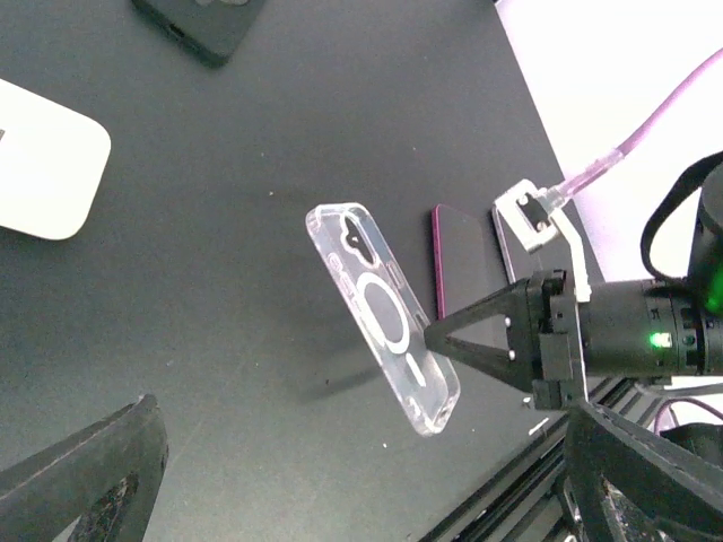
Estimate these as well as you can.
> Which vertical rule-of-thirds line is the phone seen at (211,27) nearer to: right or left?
Left.
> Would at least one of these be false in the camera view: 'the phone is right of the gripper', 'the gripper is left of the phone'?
Yes.
